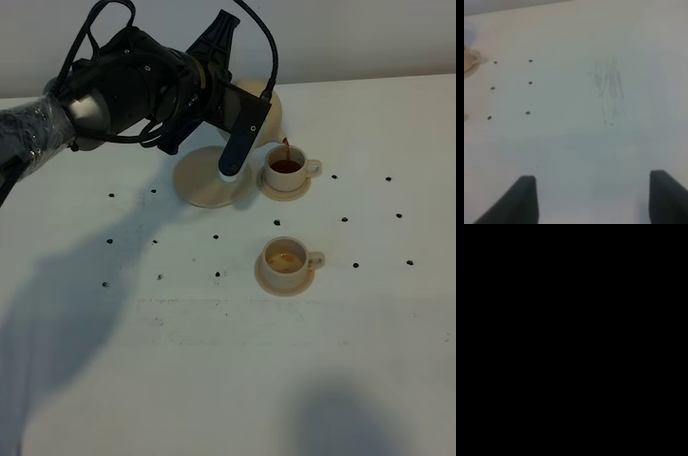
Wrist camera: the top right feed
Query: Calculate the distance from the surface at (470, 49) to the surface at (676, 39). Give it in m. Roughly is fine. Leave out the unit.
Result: 0.43
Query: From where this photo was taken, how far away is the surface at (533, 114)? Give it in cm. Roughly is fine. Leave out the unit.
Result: 39
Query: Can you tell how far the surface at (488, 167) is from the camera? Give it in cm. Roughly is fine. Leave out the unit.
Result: 34
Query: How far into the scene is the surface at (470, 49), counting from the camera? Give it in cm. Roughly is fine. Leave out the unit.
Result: 50
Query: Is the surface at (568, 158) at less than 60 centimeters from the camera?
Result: Yes.
